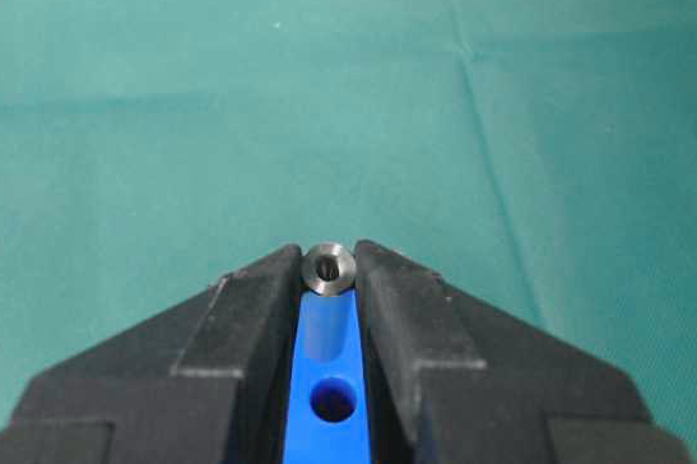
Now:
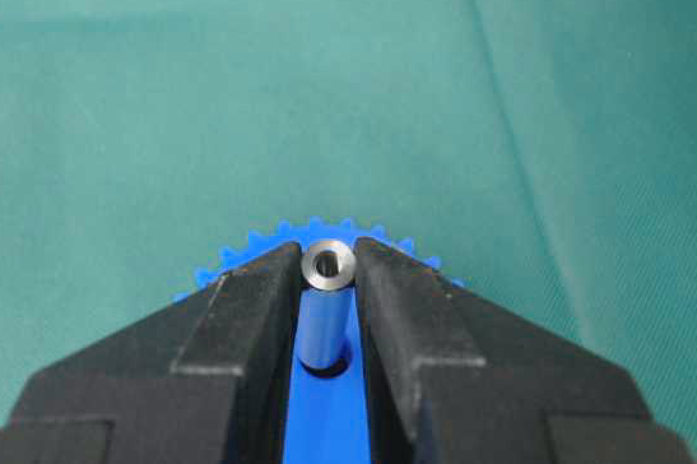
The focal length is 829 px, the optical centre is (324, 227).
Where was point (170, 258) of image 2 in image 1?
hidden
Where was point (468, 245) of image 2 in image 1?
hidden
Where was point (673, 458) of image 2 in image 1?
on the gripper
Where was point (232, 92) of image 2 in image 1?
[250, 164]
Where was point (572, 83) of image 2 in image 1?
[557, 156]
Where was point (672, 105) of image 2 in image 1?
[647, 176]
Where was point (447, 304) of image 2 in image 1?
on the gripper
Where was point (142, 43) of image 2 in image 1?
[169, 120]
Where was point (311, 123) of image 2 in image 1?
[320, 192]
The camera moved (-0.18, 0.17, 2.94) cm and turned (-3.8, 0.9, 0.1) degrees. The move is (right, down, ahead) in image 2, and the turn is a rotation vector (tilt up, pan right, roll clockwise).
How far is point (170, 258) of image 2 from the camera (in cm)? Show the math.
Same point in image 1: hidden, so can't triangulate
Estimated depth ≈ 26.0 cm
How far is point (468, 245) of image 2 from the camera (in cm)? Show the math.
Same point in image 1: hidden, so can't triangulate
Estimated depth ≈ 26.2 cm
